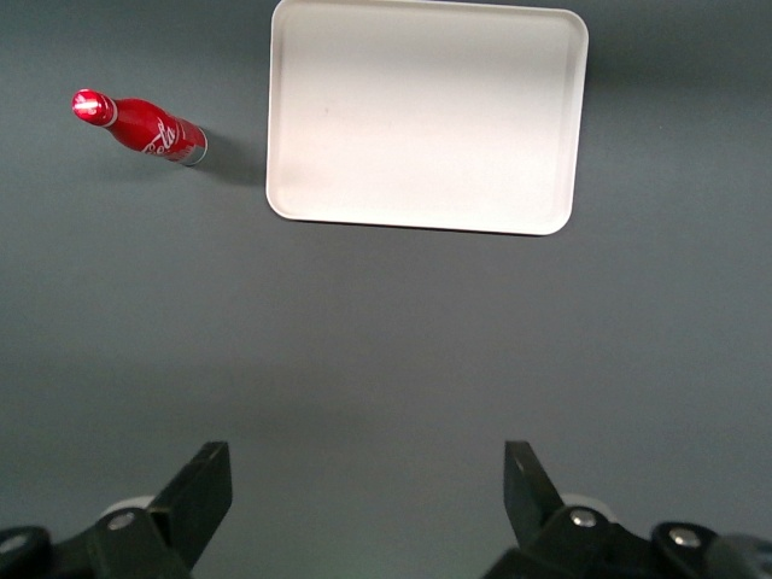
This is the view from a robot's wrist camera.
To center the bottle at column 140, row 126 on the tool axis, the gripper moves 9.5 inches left and 6.9 inches up.
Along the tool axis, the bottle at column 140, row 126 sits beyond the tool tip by 12.8 inches.
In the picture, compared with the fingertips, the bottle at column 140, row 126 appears higher.
